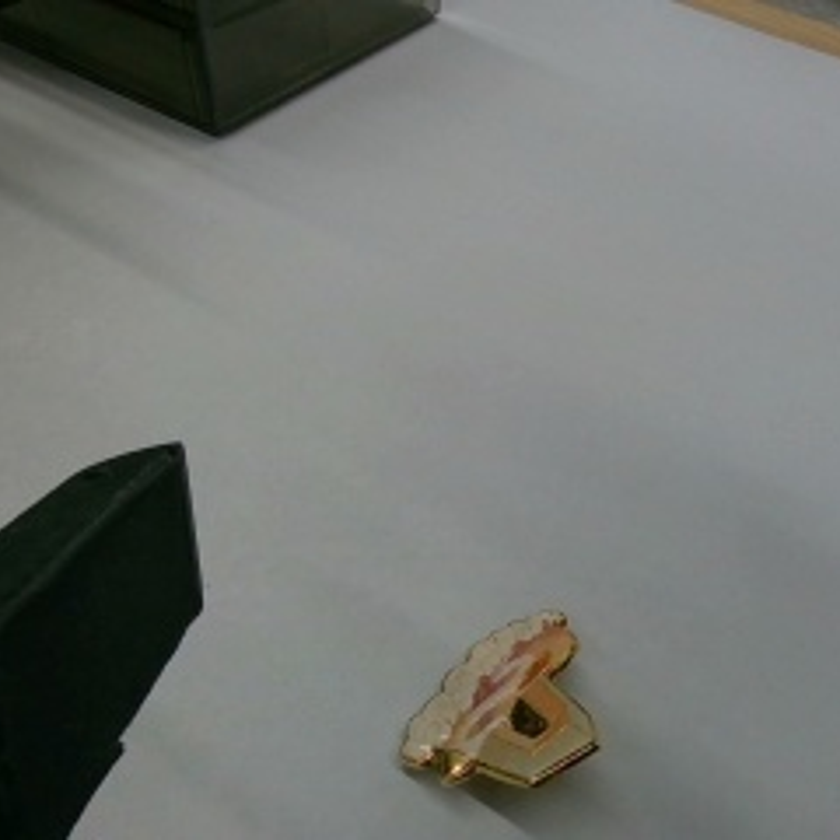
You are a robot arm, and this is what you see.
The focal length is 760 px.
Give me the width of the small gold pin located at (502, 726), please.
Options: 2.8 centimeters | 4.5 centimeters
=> 2.8 centimeters
